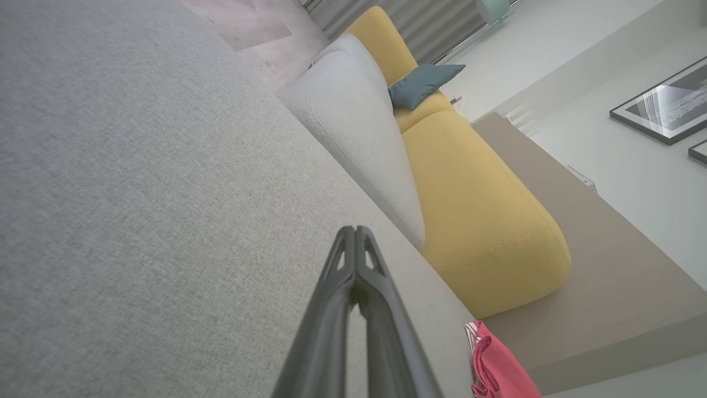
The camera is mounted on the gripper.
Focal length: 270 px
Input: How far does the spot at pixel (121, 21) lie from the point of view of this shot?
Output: I'd estimate 0.225 m.
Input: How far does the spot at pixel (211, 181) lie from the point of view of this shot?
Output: I'd estimate 0.208 m.
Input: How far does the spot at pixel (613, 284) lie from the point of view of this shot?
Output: I'd estimate 0.760 m.
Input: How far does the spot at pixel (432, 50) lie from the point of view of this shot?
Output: I'd estimate 3.285 m.
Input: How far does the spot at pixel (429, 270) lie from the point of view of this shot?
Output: I'd estimate 0.557 m.
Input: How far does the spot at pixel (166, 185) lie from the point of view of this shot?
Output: I'd estimate 0.178 m.
